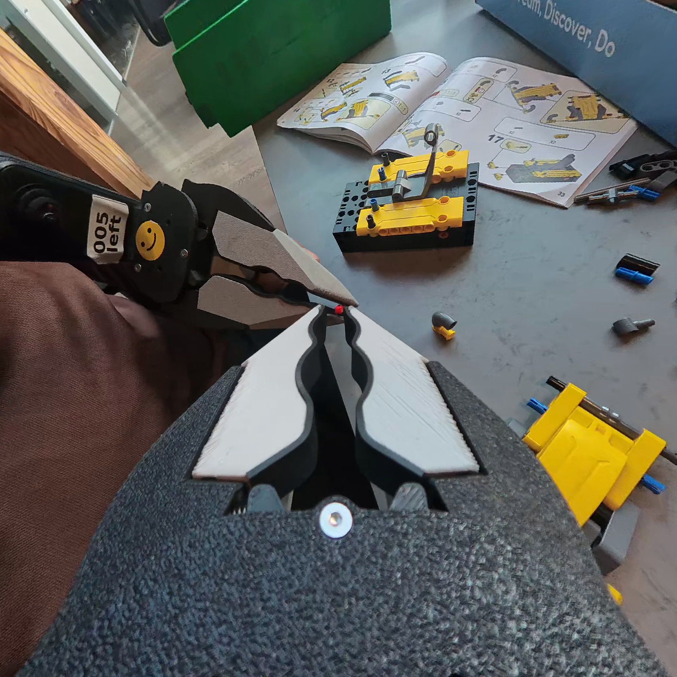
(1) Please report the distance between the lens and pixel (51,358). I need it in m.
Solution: It's 0.177 m away.
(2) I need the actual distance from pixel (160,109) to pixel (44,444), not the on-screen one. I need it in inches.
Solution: Straight line: 148.4 in.
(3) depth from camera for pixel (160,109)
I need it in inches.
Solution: I'd estimate 107.9 in.
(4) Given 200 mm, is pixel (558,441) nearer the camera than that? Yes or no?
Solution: yes
